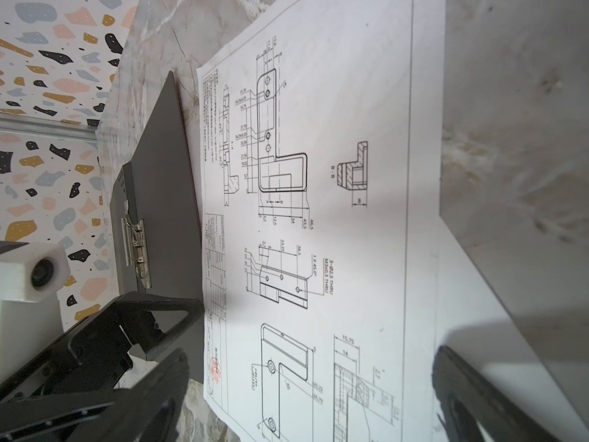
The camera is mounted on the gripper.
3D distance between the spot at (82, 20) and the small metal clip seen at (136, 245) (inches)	14.0
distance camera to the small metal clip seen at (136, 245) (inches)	16.3
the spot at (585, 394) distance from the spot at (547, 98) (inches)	3.1
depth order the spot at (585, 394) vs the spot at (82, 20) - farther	spot at (82, 20)
